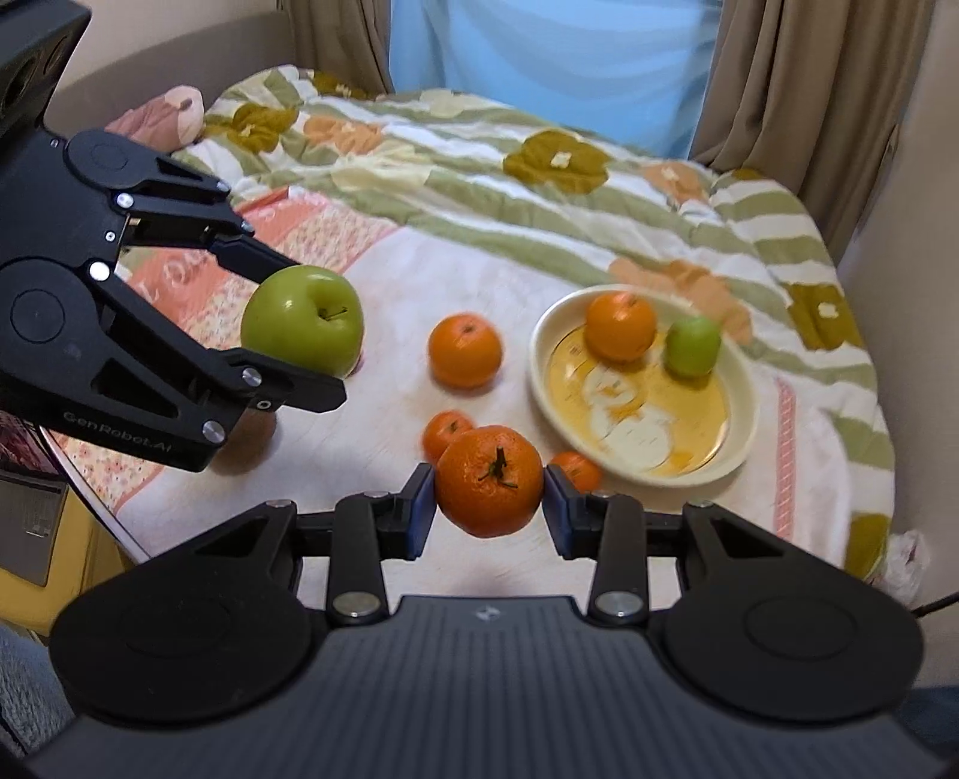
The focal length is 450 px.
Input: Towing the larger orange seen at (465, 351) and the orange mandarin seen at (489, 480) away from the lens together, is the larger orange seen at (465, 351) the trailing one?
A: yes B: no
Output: B
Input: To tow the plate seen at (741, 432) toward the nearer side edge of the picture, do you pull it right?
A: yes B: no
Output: A
